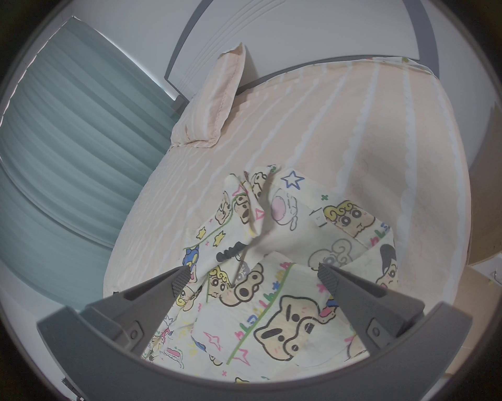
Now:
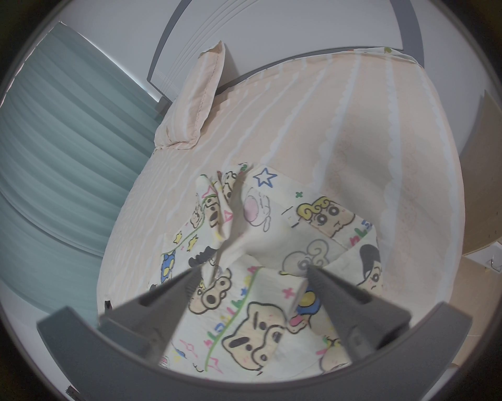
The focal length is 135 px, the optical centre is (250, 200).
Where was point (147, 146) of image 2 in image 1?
[162, 143]
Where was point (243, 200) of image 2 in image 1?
[270, 200]
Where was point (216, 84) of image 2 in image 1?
[236, 86]
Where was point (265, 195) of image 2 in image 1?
[293, 196]
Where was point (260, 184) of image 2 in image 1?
[288, 186]
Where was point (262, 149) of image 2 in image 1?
[287, 153]
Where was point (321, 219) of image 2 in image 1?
[345, 221]
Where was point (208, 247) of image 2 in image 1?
[238, 243]
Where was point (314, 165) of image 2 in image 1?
[338, 171]
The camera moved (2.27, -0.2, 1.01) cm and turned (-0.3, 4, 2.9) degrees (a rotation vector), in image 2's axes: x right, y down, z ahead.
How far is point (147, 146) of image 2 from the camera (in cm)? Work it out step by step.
Same point in image 1: (162, 143)
Lens distortion: too large to triangulate
Depth by eye ≈ 117.1 cm
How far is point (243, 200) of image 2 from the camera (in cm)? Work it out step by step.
Same point in image 1: (270, 200)
Lens distortion: small
Corrected for the turn = (270, 200) rotated by (0.3, -4, -2.9) degrees = (260, 199)
Shift in x = 260 − 243 = 17 px
Pixels from centre = 260 − 250 = 10 px
Depth = (focal length × move right − pixels from centre × move ahead) / shift = (135 × 2.27 − 10 × 1.01) / 17 = (306.45 − 10.1) / 17 = 296.35 / 17 = 17.4 cm
